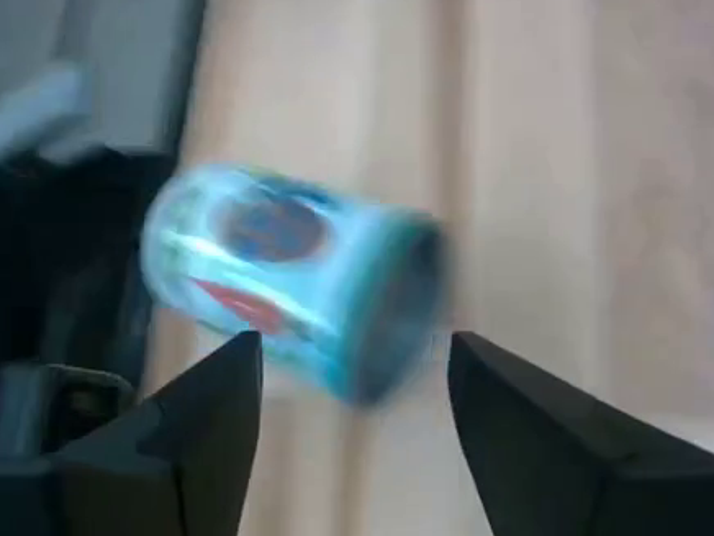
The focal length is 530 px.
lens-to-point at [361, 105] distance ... 9 inches.
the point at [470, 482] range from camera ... 7 inches.
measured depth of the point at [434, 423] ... 7 inches.
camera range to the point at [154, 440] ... 2 inches.
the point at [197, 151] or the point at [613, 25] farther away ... The point at [197, 151].
